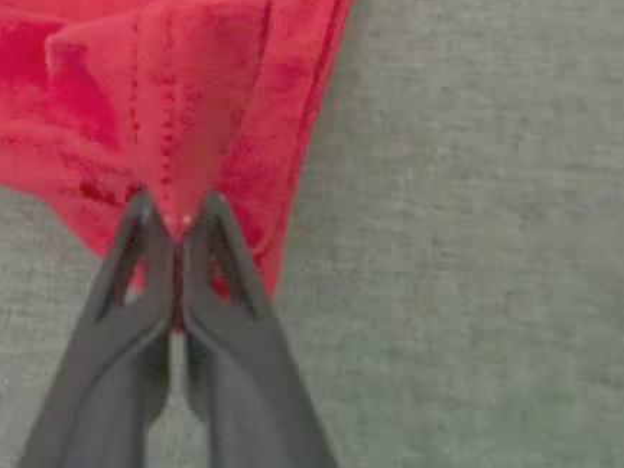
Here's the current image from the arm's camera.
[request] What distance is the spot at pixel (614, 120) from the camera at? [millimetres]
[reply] The z-distance from the camera to the spot at pixel (614, 120) is 135 millimetres.
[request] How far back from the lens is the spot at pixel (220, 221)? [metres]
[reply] From the viewpoint of this photo, the spot at pixel (220, 221) is 0.094 metres away.
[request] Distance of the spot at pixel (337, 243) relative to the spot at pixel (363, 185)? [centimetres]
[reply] The estimated distance from the spot at pixel (337, 243) to the spot at pixel (363, 185) is 1.2 centimetres.
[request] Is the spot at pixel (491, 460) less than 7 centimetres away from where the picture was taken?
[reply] No
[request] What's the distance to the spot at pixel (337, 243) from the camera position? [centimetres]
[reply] The z-distance from the camera to the spot at pixel (337, 243) is 13.1 centimetres.
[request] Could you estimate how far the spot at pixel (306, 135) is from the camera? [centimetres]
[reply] The estimated depth of the spot at pixel (306, 135) from the camera is 13.4 centimetres.
